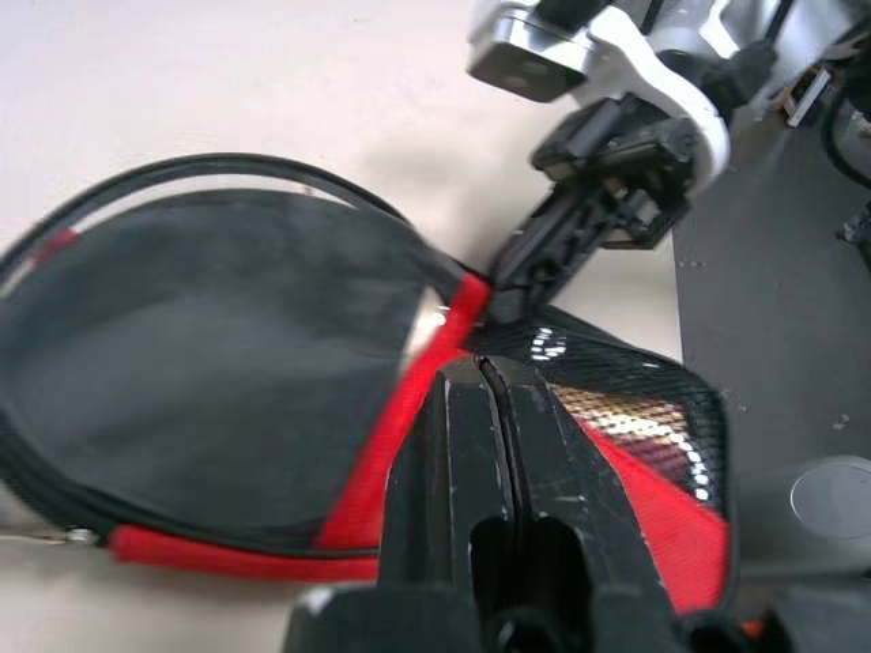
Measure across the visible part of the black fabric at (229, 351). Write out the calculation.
True size ≈ 13.8 cm
Edges: (22, 284), (383, 401)
Size in pixels = √((383 − 22)² + (401 − 284)²) = 379 px
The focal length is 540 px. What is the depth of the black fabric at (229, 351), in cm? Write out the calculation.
Distance = focal length × true size / size in pixels = 540 × 13.8 / 379 = 19.7 cm
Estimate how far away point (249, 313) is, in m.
0.204
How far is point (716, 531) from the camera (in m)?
0.173
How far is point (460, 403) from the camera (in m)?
0.075
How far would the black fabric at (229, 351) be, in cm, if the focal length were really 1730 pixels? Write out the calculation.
Distance = focal length × true size / size in pixels = 1730 × 13.8 / 379 = 63.0 cm
